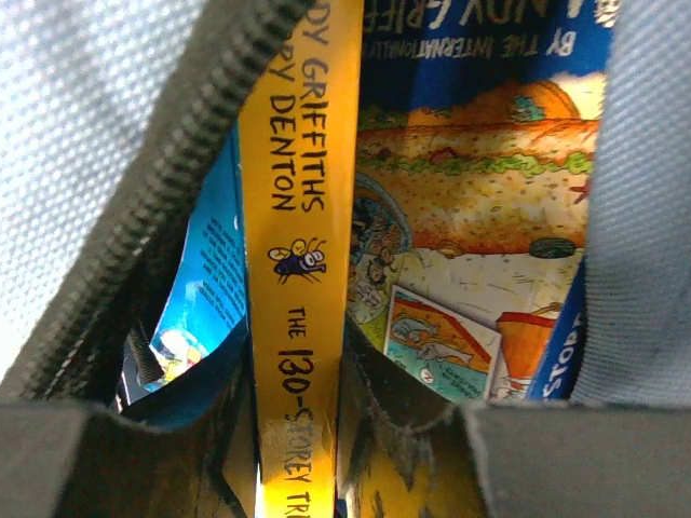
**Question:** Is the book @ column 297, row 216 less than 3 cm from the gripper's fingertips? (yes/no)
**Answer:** No

